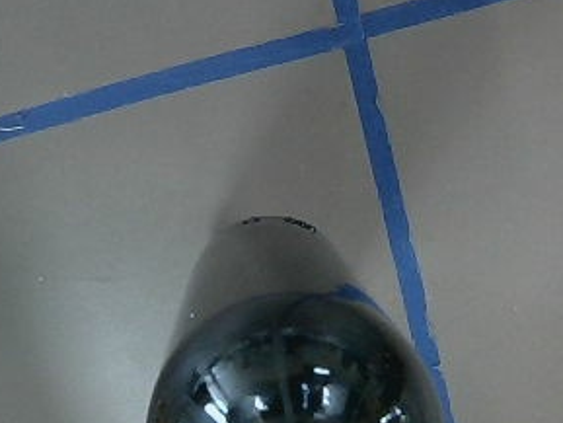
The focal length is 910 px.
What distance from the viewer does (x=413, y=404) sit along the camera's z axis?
21.5cm

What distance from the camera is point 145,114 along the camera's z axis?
0.381 metres

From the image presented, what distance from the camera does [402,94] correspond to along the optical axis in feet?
1.253

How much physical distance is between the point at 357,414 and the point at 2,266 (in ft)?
0.764

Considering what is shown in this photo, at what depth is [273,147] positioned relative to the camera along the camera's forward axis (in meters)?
0.384

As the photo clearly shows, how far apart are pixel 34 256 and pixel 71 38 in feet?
0.308

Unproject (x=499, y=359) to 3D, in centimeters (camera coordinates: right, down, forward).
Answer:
(9.6, 6.5, 39.8)

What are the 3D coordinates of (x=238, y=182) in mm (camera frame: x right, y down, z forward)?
(-18, -12, 386)

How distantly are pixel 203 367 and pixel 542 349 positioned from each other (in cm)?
22.7

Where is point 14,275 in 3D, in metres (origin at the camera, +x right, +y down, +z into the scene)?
(-0.116, 0.028, 0.390)

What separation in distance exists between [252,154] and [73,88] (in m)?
0.080

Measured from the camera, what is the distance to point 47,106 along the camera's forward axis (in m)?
0.380

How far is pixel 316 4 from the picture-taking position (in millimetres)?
376

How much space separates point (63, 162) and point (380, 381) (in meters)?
0.216

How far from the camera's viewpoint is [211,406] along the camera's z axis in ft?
0.680

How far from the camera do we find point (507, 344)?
397mm

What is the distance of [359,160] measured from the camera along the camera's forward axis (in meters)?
0.385

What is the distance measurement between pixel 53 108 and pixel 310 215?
117 millimetres
